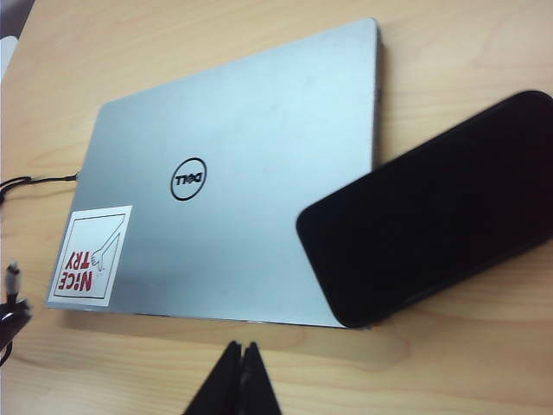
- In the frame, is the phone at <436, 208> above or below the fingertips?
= above
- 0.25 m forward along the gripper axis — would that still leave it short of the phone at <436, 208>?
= nope
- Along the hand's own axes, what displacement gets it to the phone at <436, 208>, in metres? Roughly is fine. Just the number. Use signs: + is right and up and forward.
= (+0.09, -0.04, +0.13)
